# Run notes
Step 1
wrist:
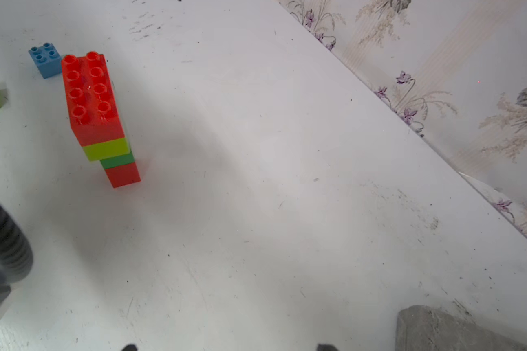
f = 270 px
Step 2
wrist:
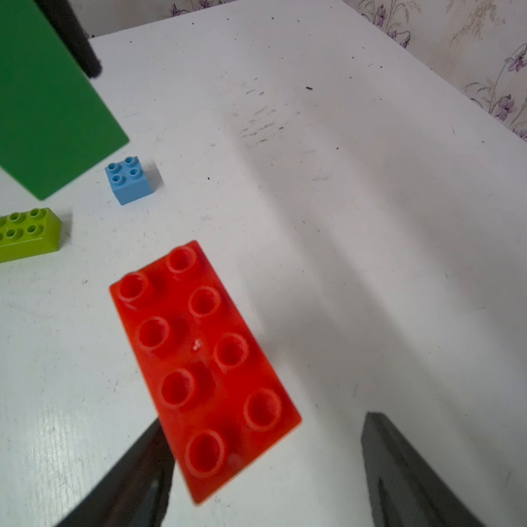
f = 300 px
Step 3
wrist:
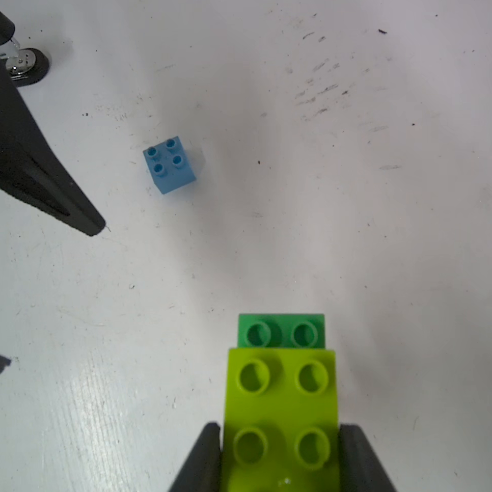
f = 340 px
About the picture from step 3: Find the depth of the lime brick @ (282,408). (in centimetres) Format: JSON {"estimate_cm": 8.0}
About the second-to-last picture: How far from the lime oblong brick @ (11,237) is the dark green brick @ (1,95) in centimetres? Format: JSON {"estimate_cm": 22.5}
